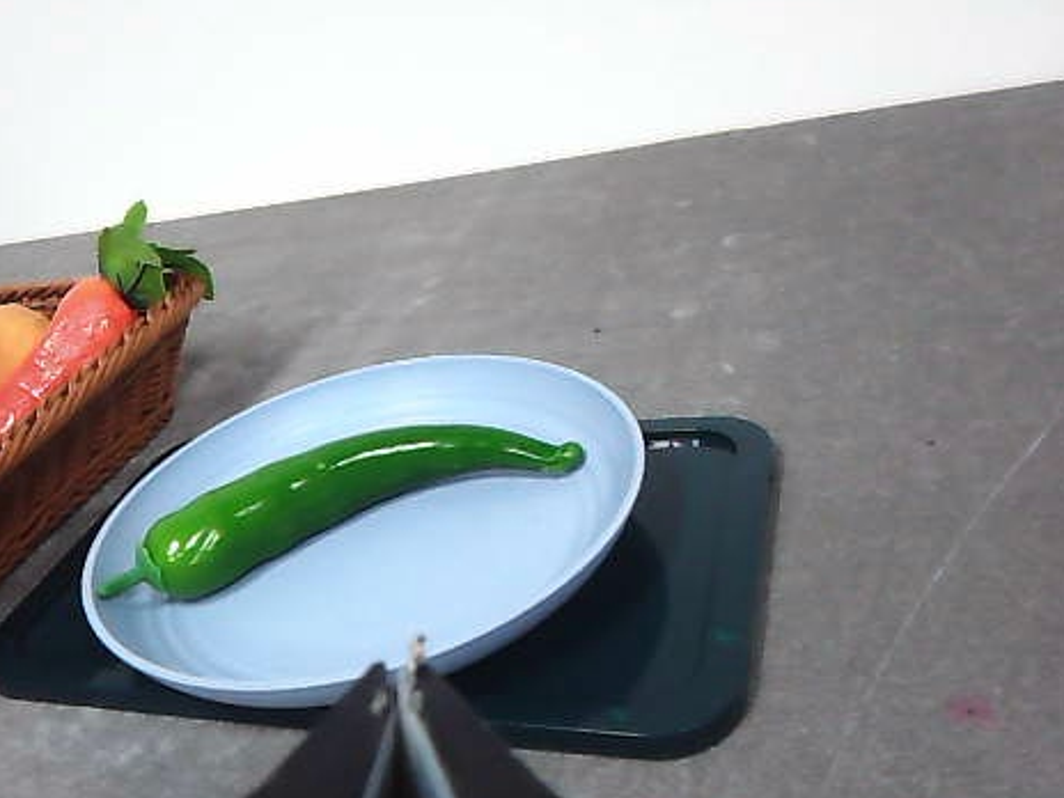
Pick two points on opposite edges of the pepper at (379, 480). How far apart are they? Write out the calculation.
True size ≈ 14.5 cm
Edges: (136, 564), (518, 433)
Size in the image = √((518 - 136)² + (564 - 433)²) = 404 px
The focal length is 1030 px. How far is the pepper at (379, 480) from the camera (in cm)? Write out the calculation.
Depth = focal length · true size / size in the image = 1030 · 14.5 / 404 = 37.0 cm
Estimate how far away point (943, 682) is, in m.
0.272
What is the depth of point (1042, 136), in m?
0.551
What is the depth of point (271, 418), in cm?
43.2
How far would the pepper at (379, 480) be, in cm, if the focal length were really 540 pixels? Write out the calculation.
Depth = focal length · true size / size in the image = 540 · 14.5 / 404 = 19.4 cm
